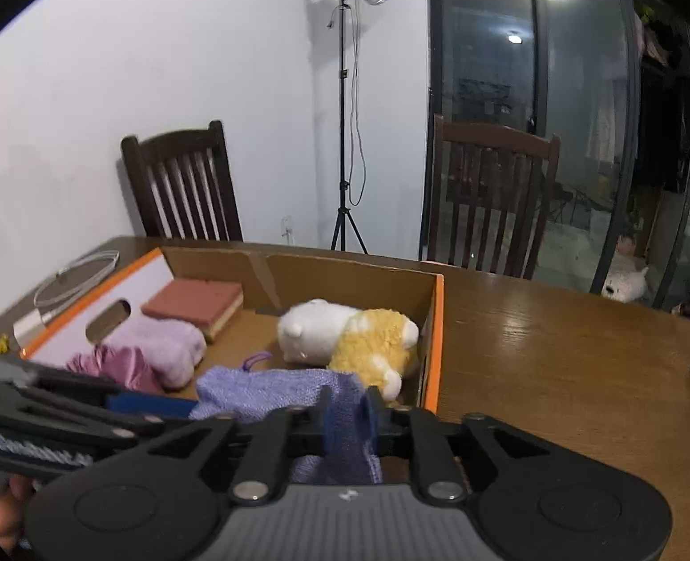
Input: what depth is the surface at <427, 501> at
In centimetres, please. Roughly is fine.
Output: 5 cm
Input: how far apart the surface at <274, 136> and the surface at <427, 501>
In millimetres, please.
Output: 1487 mm
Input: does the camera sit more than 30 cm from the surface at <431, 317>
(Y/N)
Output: N
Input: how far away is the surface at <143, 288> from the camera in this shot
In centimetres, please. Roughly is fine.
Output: 33 cm
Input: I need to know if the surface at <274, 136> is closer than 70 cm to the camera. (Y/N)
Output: N
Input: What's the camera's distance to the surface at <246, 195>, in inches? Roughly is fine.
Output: 48 in
